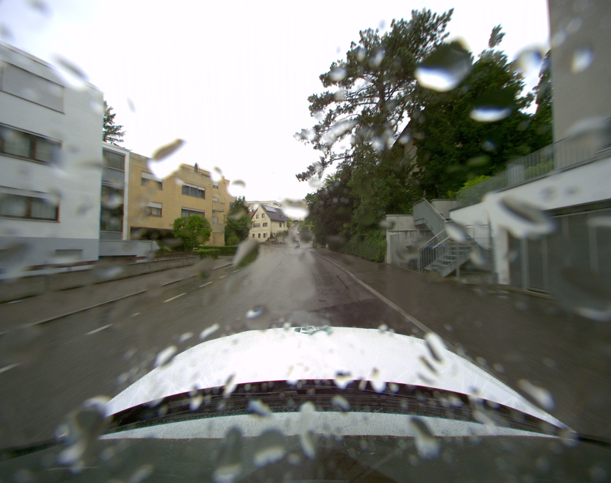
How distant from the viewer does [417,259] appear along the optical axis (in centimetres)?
985

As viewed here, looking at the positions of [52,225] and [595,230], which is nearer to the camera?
[595,230]

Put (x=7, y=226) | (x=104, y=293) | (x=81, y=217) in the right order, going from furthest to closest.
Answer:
(x=81, y=217) > (x=7, y=226) > (x=104, y=293)

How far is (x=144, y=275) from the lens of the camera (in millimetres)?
10079

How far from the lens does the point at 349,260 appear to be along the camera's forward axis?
1620 cm

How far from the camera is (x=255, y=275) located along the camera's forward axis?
10.6m

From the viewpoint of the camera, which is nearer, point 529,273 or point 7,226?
point 529,273

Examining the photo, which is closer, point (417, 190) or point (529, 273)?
point (529, 273)

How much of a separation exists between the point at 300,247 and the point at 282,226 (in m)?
29.7

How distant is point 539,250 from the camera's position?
676 cm

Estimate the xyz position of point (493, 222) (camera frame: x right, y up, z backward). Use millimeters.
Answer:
(6567, 641, -8183)

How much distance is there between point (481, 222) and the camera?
9512 mm

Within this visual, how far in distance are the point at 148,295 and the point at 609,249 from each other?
11.8 m

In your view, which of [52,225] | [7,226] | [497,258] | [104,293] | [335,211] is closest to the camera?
[104,293]

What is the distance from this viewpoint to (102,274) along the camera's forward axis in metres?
8.07

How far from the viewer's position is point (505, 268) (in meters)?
7.97

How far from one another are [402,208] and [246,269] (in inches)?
424

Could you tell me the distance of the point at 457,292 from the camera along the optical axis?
6507 millimetres

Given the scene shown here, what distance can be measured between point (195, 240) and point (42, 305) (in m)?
13.0

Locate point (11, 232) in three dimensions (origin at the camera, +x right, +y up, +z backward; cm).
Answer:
(-1333, 36, -1021)

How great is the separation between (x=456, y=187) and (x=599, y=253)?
383 inches

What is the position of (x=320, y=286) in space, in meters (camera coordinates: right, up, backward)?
(0.38, -1.56, -7.85)

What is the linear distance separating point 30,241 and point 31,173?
317cm
